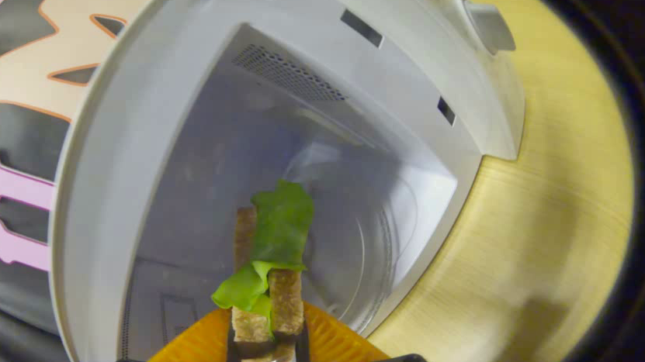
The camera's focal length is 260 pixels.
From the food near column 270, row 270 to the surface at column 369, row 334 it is 0.156 meters.
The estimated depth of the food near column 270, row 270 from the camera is 0.110 meters.
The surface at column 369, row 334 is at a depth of 0.189 meters.
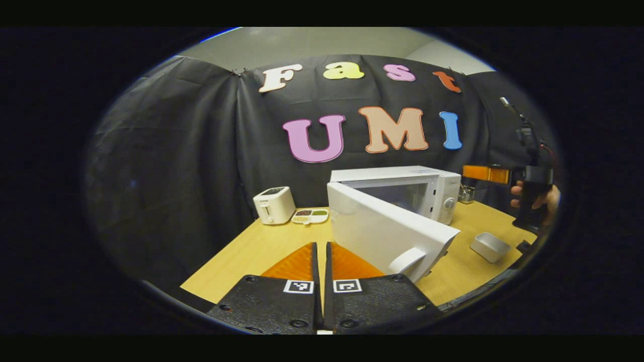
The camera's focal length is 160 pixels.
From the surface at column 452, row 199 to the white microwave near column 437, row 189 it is 0.064 meters.
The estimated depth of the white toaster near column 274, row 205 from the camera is 0.620 meters.
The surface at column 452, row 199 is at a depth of 0.364 meters.
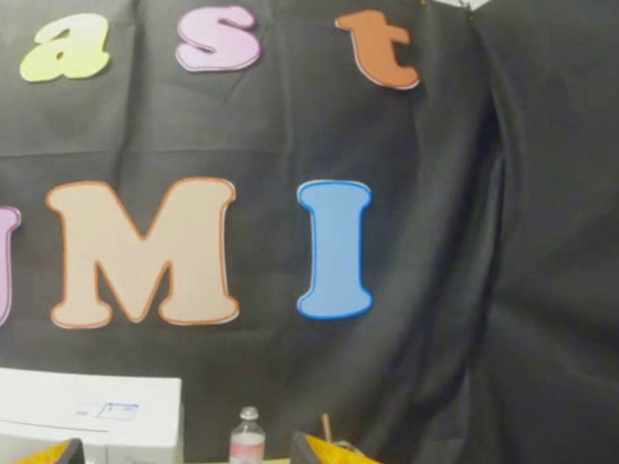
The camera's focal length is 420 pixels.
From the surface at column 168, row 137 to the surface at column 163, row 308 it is 0.388 meters.
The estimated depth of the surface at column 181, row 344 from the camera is 0.695 meters.
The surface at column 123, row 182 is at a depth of 0.725 meters.
